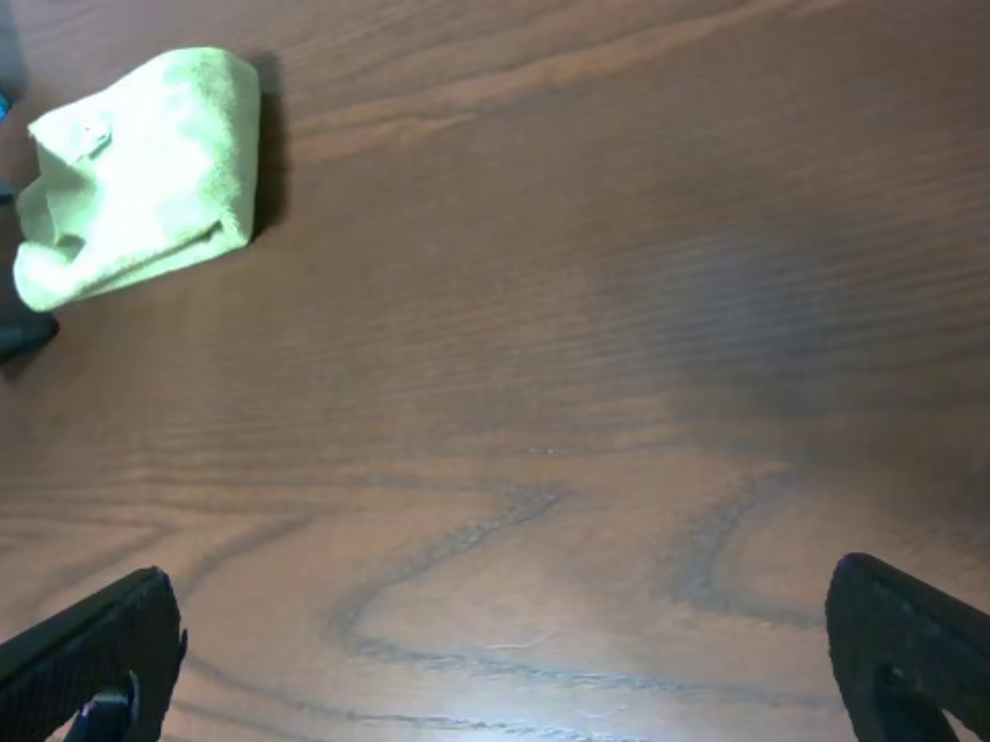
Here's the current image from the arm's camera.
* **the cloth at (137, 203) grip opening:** 10.8 cm
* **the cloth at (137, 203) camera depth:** 34.2 cm
